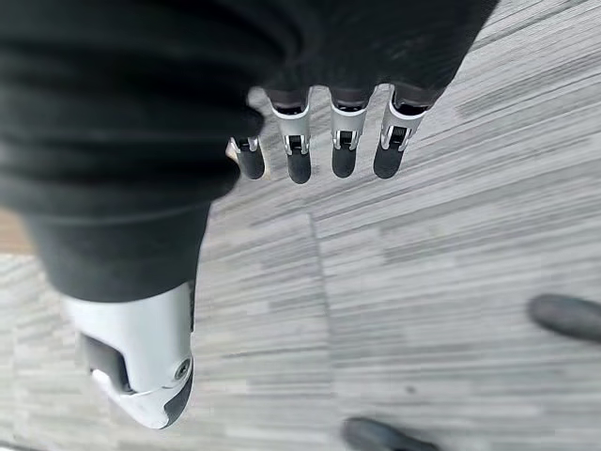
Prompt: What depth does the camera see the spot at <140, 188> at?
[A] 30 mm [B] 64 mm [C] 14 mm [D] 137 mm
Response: B

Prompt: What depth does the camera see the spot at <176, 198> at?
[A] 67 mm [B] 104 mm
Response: A

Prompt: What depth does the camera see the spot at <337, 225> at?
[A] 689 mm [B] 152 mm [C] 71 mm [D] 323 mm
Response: A

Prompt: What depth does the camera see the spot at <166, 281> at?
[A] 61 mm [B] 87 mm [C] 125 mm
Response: B

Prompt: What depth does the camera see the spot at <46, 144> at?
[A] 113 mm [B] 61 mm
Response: B

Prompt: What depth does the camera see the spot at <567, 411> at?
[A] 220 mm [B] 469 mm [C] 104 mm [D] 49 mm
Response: B

